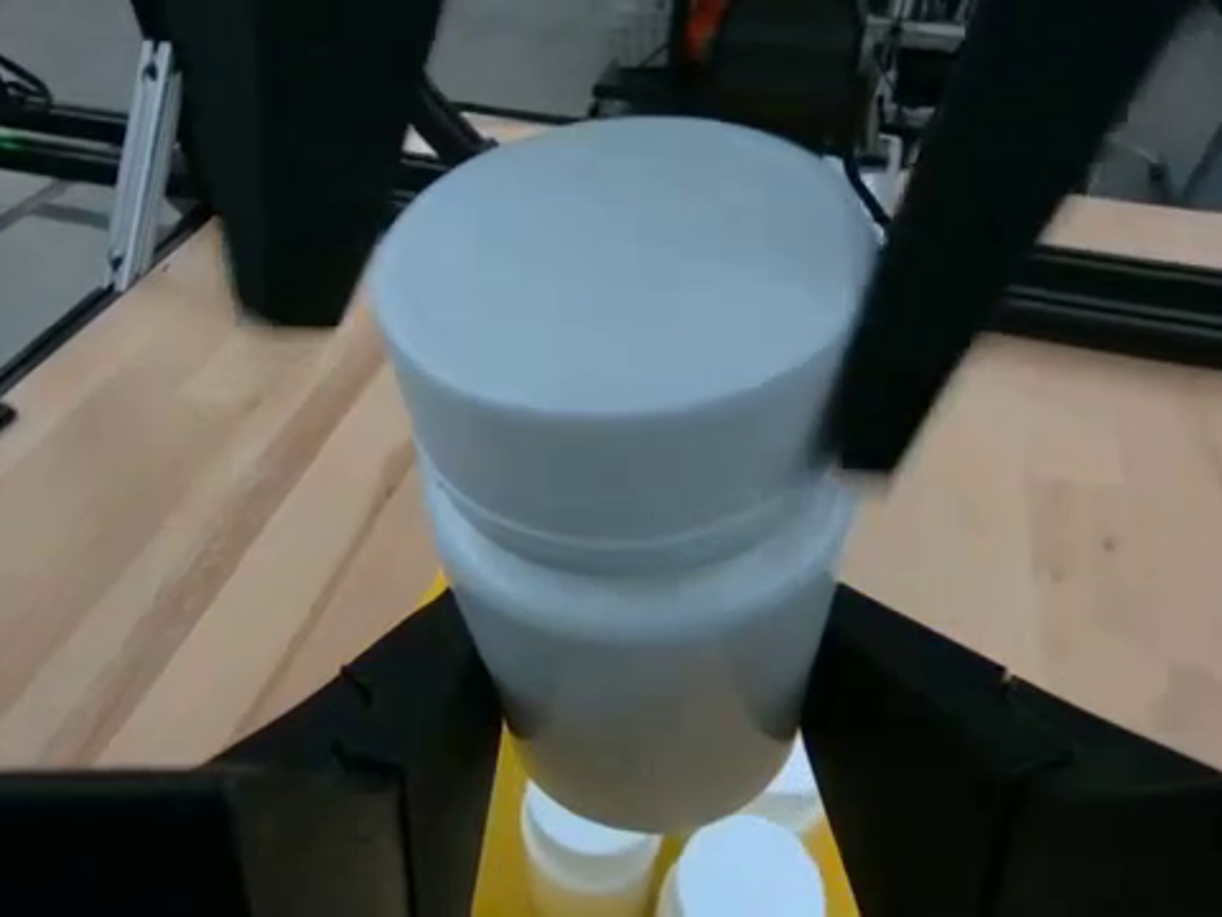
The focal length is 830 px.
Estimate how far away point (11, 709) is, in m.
0.309
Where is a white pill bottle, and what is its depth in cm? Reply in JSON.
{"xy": [622, 268], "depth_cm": 6.2}
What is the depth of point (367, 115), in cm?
8.1
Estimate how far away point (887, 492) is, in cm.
38.0
